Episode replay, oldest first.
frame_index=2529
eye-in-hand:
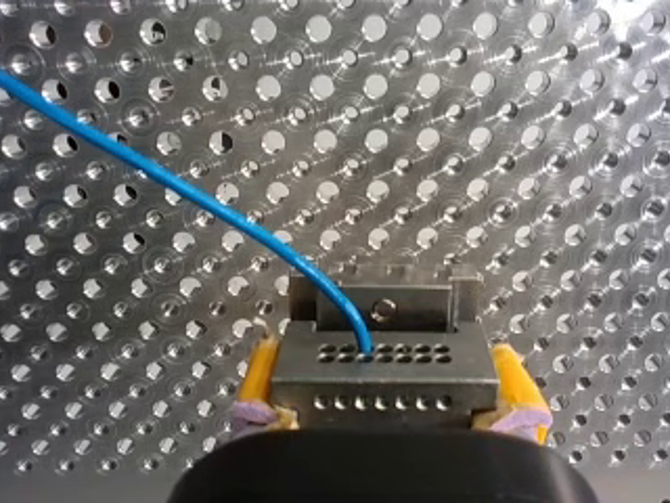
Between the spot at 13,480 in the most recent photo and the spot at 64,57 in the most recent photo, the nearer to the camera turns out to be the spot at 64,57 in the most recent photo.
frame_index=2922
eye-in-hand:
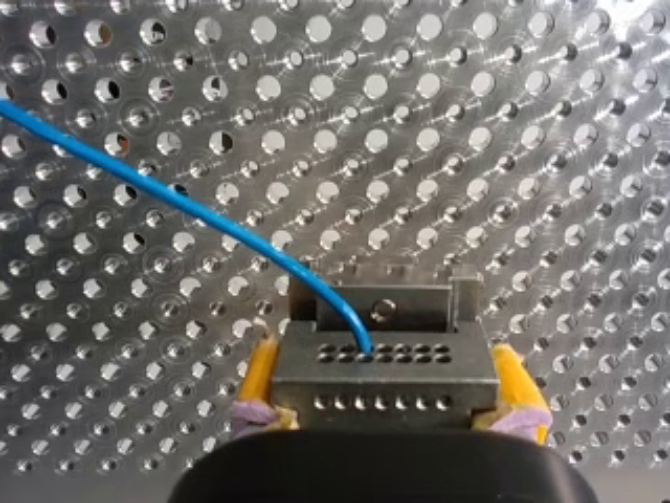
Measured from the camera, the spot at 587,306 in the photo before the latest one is 26.2 cm away.
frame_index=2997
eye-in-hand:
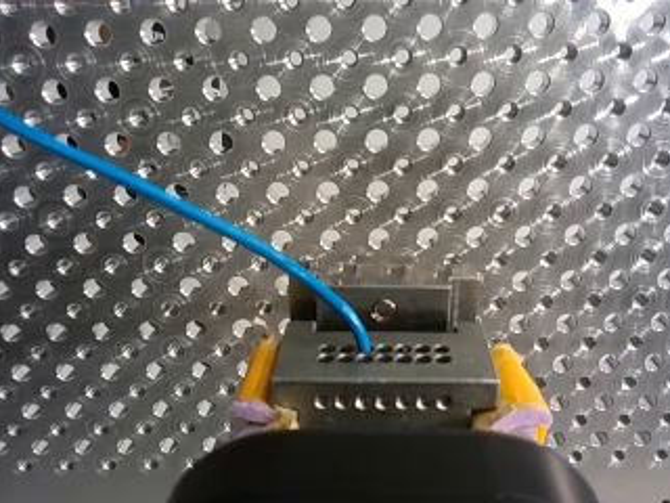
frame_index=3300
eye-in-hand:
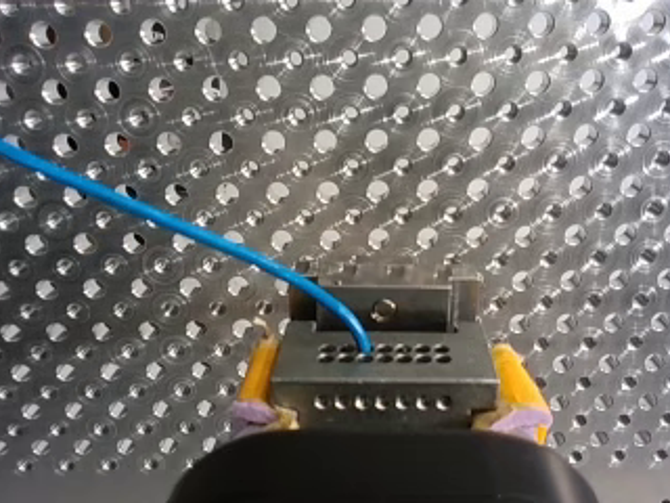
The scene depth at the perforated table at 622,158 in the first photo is 24.0 cm.
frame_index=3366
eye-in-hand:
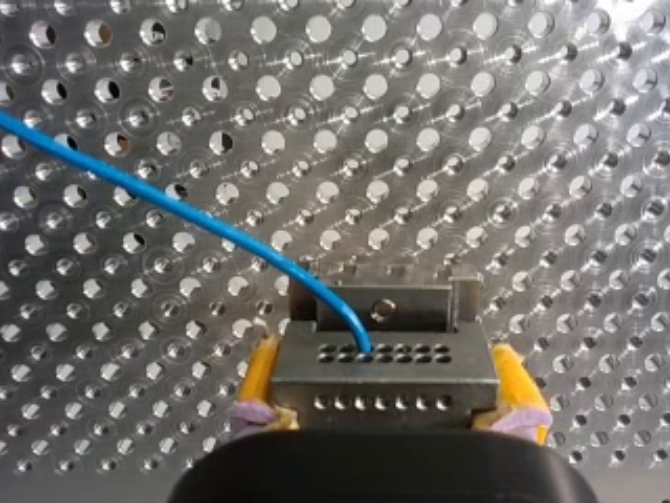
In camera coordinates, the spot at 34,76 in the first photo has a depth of 24.4 cm.
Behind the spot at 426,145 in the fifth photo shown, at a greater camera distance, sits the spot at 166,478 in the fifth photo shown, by 6.1 cm.
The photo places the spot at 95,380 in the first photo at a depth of 28.8 cm.
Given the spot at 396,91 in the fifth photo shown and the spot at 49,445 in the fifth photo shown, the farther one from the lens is the spot at 49,445 in the fifth photo shown.
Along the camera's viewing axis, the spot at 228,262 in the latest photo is 26.5 cm out.
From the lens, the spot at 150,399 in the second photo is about 29.0 cm away.
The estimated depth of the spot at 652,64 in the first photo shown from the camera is 22.8 cm.
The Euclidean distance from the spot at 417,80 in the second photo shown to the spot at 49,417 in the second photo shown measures 22.2 cm.
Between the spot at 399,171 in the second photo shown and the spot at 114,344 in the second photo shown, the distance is 14.5 cm.
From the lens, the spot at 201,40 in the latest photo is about 23.6 cm away.
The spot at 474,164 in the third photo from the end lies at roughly 24.5 cm from the camera.
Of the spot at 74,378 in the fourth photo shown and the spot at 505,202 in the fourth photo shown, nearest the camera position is the spot at 505,202 in the fourth photo shown.
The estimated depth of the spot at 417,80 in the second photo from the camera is 23.6 cm.
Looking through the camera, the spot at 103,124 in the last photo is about 24.9 cm away.
